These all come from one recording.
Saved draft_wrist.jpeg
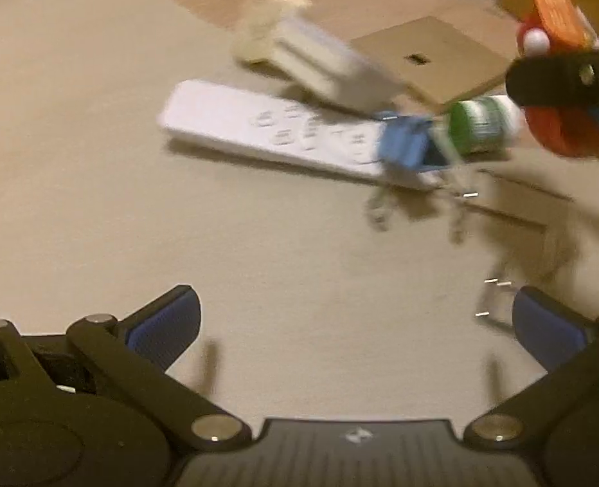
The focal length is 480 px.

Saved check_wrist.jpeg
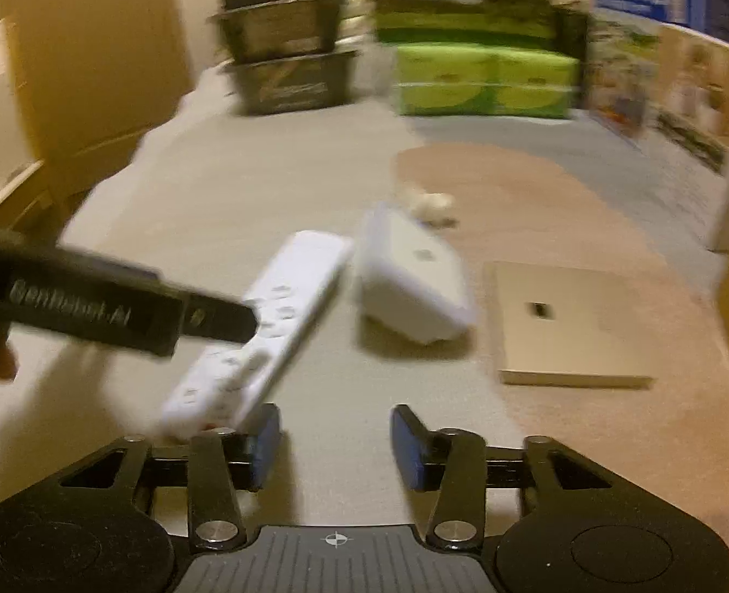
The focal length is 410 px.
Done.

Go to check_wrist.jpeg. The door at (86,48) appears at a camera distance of 47.6 in.
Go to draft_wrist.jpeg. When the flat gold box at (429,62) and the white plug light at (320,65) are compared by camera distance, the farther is the flat gold box.
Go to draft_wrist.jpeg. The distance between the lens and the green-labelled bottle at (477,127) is 9.2 in.
